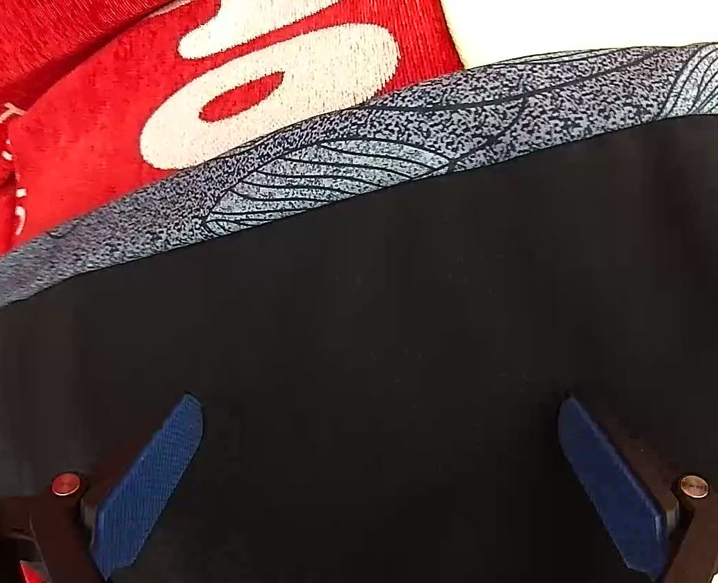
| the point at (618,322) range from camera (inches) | 4.0 |
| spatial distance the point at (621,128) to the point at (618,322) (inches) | 2.3 |
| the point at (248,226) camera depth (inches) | 5.6 |
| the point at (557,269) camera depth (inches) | 4.3 |
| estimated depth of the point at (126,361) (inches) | 6.0 |
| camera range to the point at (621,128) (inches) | 4.1 |
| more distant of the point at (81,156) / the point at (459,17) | point at (81,156) |
